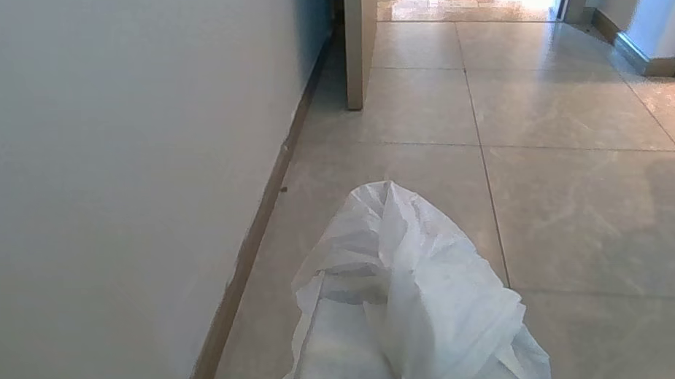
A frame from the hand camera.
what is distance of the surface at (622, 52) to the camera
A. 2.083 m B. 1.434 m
A
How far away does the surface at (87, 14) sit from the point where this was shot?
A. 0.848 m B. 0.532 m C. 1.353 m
B
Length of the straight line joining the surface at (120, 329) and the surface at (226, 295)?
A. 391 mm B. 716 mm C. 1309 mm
A
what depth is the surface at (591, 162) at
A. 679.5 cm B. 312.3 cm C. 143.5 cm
C
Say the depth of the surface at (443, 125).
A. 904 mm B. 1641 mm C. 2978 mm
B
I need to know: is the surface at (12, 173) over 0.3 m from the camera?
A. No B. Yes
B
